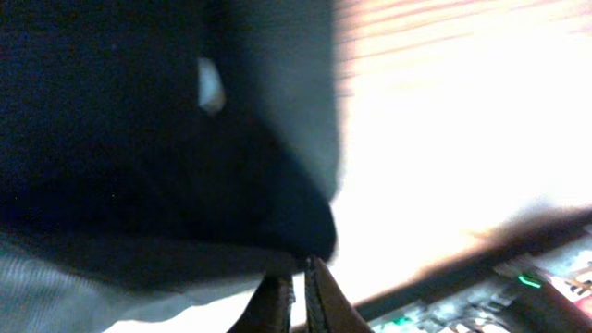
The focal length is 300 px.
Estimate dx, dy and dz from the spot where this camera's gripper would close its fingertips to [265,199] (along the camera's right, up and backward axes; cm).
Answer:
(-1.6, 1.7, -6.0)

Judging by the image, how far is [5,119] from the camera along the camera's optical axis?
98mm

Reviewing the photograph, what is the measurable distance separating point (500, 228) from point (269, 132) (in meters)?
0.250

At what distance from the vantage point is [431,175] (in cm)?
19.5

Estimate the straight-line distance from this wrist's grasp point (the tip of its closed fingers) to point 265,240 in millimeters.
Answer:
80

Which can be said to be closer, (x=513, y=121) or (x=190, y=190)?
(x=190, y=190)

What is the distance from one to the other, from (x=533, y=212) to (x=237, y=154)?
0.925ft

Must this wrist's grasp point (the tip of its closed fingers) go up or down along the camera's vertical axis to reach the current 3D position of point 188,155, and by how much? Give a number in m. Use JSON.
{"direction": "up", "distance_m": 0.038}

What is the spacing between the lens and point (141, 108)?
0.110 metres

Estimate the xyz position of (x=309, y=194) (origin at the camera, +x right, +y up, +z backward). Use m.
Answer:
(0.006, -0.015, -0.167)

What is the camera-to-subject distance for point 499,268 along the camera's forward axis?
288 mm

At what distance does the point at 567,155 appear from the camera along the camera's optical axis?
0.235 meters

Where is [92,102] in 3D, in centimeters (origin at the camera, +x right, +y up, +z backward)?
(-7.1, 2.2, -10.2)

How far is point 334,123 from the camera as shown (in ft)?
0.477

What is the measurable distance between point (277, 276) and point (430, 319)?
0.276 m

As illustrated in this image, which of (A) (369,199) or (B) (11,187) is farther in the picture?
(A) (369,199)

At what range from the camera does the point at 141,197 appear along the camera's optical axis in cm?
13.1

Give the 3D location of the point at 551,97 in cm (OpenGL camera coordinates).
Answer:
(16.3, 4.5, -19.1)

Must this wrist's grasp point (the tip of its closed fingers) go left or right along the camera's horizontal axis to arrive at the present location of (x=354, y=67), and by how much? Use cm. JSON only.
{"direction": "right", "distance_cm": 2.6}

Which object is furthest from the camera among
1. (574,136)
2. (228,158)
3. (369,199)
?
(574,136)

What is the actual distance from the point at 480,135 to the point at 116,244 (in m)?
0.214

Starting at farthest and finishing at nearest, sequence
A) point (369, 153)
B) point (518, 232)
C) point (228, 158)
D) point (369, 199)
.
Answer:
point (518, 232) → point (369, 199) → point (369, 153) → point (228, 158)

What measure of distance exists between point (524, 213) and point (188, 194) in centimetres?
28.6

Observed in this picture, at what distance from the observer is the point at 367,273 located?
0.803 feet

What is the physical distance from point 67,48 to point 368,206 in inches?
6.60

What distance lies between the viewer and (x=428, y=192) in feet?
0.677
